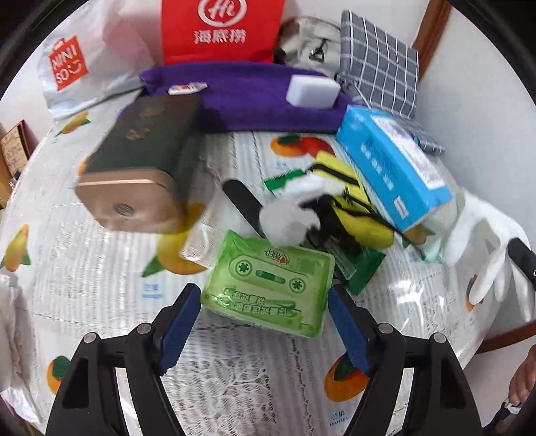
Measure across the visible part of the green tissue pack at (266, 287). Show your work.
True size ≈ 4.8 cm
Opposite edges: (258, 326), (276, 247)
Size in pixels = √((276 - 258)² + (326 - 247)²) = 81 px
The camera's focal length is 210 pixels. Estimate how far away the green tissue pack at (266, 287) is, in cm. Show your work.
Depth = focal length · true size / size in pixels = 210 · 4.8 / 81 = 12.4 cm
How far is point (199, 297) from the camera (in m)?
0.108
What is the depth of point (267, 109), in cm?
20.4
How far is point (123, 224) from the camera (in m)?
0.136
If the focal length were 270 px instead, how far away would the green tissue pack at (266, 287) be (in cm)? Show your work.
Depth = focal length · true size / size in pixels = 270 · 4.8 / 81 = 16.0 cm
